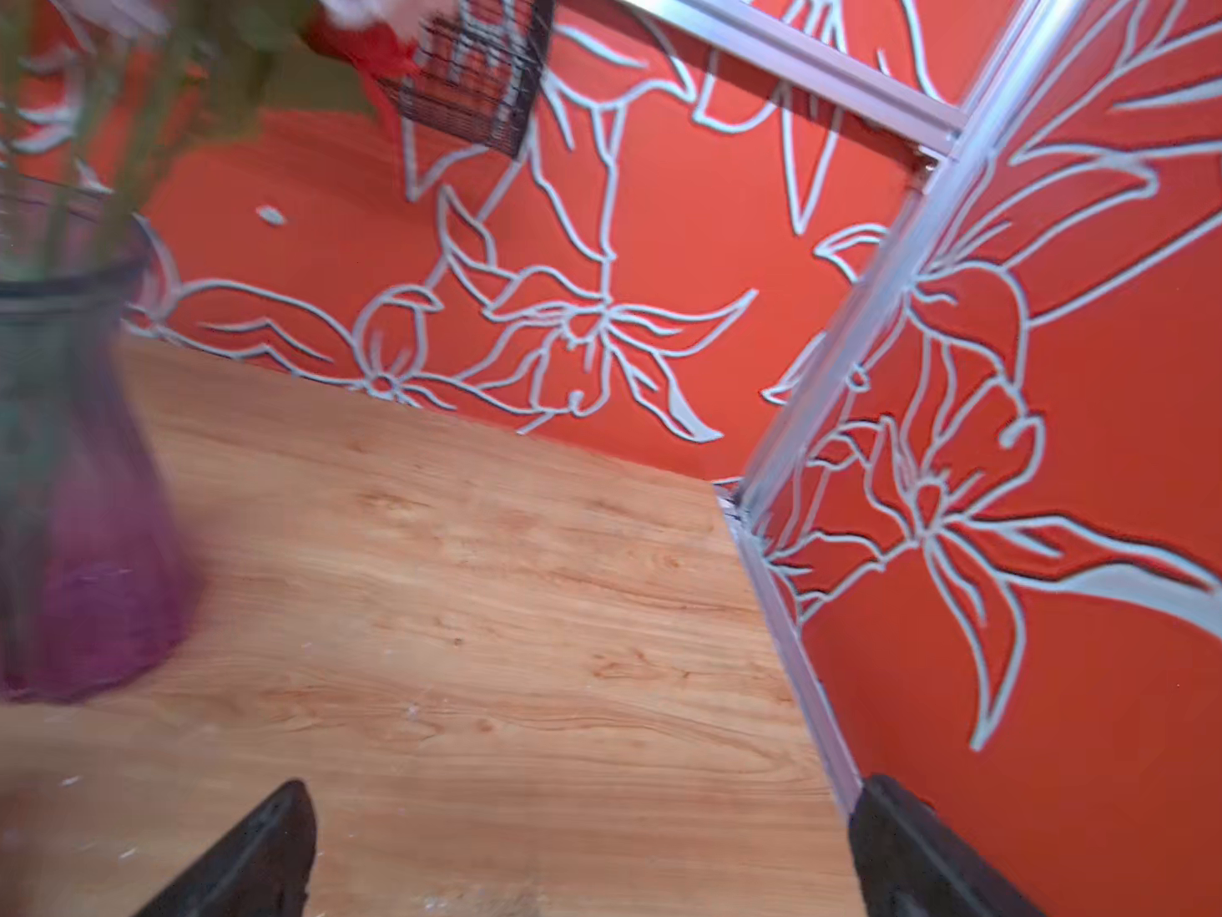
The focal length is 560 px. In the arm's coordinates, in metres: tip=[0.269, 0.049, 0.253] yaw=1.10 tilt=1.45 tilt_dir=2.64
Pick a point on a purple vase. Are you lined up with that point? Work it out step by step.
Purple vase: pixel (51, 551)
Where the gripper would land if it went straight down: below the picture
Gap right in the picture: about -0.218 m
Gap up in the picture: about 0.144 m
Picture right, in the arm's axes = (cos(yaw), sin(yaw)) = (cos(1.10), sin(1.10)) = (0.454, 0.891)
Picture up, in the arm's axes = (-sin(yaw), cos(yaw)) = (-0.891, 0.454)
Move = gap right * picture right + gap up * picture up = -0.218 * (0.454, 0.891) + 0.144 * (-0.891, 0.454) = (-0.227, -0.129) m
Target = tip + move = (0.269, 0.049) + (-0.227, -0.129) = (0.042, -0.080) m
Length of the move = sqrt((-0.227)^2 + (-0.129)^2) = 0.261 m
Lined up (within 0.02 m)? 0.261 >= 0.02, so no
